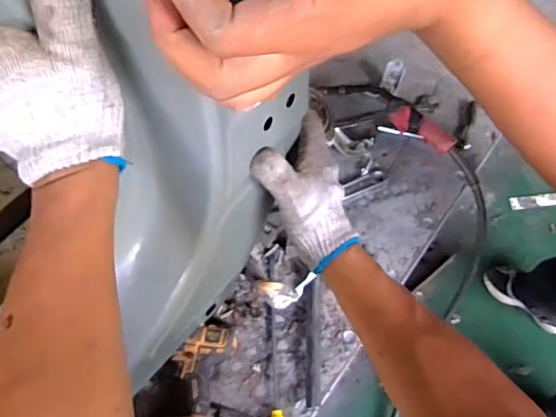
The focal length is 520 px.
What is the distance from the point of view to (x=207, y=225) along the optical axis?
427mm

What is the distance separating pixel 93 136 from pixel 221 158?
9.0 cm

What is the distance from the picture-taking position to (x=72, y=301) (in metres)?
0.294

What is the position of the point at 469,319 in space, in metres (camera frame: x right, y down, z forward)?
(0.588, 0.340, 1.527)

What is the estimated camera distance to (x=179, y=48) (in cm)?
25.4

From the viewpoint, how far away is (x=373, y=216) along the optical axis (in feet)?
3.474

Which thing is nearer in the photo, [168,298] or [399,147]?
[168,298]

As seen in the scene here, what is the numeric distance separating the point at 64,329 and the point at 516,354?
57.60 inches

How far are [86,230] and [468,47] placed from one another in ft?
0.776

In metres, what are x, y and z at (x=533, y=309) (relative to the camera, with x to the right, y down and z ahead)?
(0.734, 0.289, 1.414)

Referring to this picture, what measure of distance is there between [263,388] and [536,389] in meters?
0.941

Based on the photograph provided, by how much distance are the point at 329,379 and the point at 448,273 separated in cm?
82.8

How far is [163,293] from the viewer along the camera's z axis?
1.495 ft

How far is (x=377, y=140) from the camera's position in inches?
45.33

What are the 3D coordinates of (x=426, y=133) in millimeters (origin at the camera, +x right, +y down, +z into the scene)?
(327, -164, 1107)

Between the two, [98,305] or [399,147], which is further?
[399,147]

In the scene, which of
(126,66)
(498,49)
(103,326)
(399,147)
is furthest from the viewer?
(399,147)

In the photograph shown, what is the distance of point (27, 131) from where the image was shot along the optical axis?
310mm

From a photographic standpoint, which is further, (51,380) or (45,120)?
(45,120)

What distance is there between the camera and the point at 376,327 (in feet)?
1.441

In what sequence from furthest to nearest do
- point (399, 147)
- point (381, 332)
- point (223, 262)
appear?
point (399, 147) → point (223, 262) → point (381, 332)

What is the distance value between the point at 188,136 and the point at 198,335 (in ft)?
1.966

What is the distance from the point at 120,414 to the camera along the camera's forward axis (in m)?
0.287
